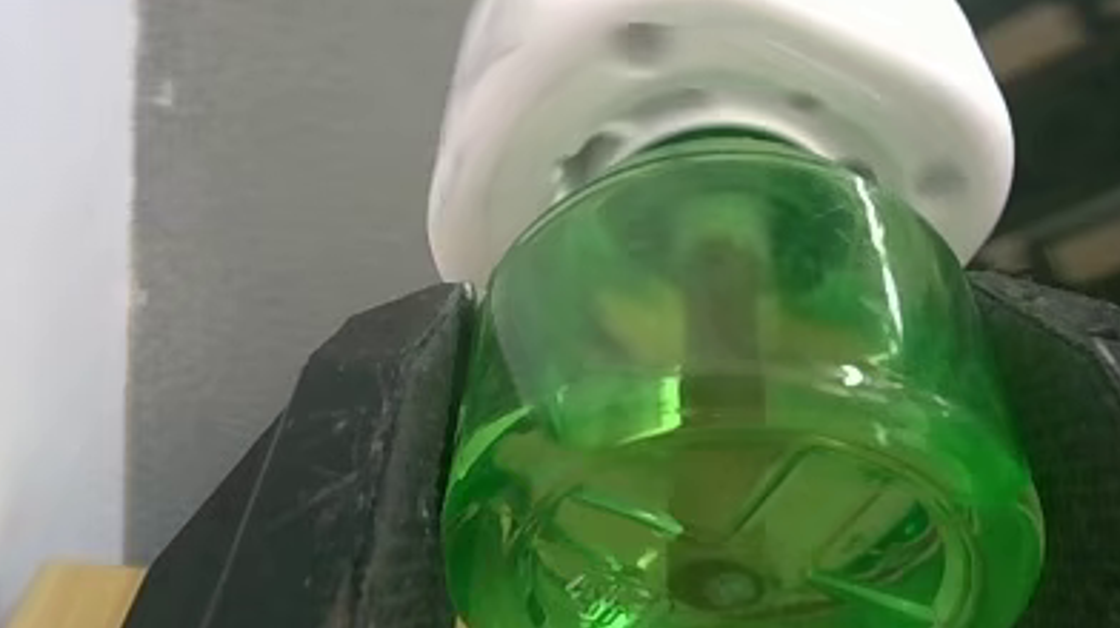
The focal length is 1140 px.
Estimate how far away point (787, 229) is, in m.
0.084
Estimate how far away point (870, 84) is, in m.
0.100
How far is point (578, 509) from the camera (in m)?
0.079
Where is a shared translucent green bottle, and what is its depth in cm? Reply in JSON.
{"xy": [738, 506], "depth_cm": 7.8}
